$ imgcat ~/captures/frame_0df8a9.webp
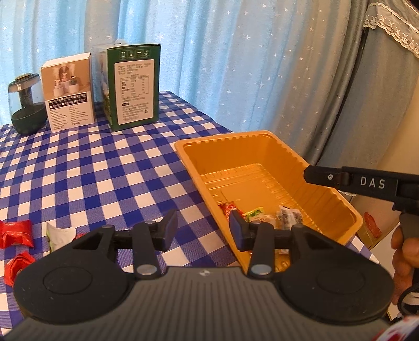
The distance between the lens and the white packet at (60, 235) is 21 cm.
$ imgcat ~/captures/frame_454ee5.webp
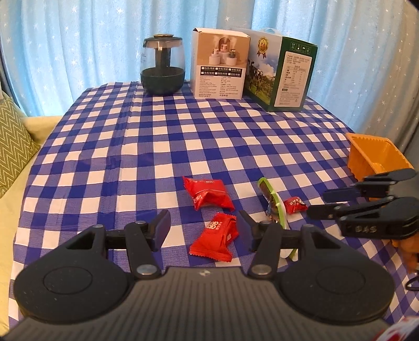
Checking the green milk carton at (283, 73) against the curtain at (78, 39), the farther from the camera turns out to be the curtain.
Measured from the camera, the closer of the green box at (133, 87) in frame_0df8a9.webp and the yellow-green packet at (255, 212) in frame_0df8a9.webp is the yellow-green packet.
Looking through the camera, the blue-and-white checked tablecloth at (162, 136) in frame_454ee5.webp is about 36 cm away.
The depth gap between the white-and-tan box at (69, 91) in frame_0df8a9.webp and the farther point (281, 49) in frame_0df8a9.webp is 40 cm.
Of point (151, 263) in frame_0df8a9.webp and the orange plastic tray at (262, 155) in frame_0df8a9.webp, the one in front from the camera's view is point (151, 263) in frame_0df8a9.webp.
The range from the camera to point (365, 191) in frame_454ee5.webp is 18 cm.
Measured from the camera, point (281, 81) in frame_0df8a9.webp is 93 cm away.
